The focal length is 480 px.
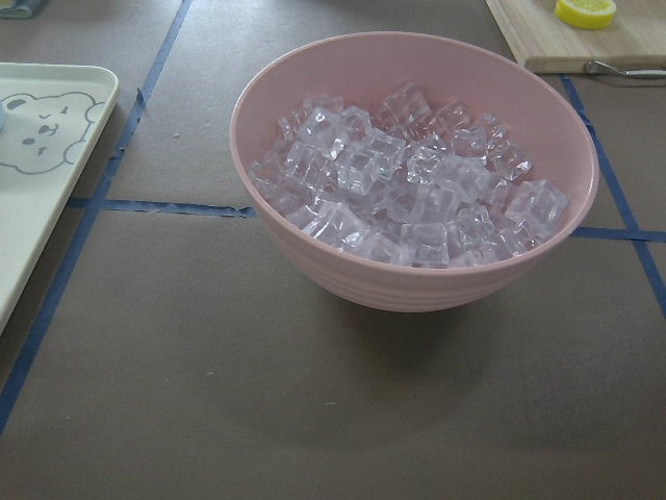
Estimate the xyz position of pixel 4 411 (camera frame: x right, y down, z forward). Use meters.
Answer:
(-0.177, 0.086, 0.259)

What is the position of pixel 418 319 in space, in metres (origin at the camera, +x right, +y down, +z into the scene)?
(0.054, 0.042, 0.305)

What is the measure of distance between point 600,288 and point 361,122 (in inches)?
7.69

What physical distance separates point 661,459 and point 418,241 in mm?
176

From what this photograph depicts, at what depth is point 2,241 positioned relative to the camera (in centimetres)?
32.4

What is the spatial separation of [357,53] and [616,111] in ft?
0.904

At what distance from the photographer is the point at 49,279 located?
0.311 metres

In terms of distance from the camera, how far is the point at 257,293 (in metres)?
0.312

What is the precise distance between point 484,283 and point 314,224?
3.38 inches

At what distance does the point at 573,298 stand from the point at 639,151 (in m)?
0.184

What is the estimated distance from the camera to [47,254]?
322 millimetres

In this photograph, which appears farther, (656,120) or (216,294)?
(656,120)

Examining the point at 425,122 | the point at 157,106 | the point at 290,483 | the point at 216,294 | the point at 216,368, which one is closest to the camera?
the point at 290,483

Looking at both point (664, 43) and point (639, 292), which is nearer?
point (639, 292)

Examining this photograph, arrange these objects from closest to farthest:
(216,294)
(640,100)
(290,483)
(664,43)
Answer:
1. (290,483)
2. (216,294)
3. (640,100)
4. (664,43)

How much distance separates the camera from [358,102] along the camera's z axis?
34.1cm

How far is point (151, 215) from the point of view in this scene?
347 millimetres

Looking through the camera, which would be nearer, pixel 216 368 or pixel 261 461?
pixel 261 461

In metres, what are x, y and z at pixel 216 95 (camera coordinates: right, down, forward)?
(-0.105, -0.142, 0.436)

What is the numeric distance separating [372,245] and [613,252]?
21.3 cm

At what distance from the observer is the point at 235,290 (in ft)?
1.024

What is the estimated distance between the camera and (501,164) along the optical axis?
0.308 metres

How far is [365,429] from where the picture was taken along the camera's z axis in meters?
0.262
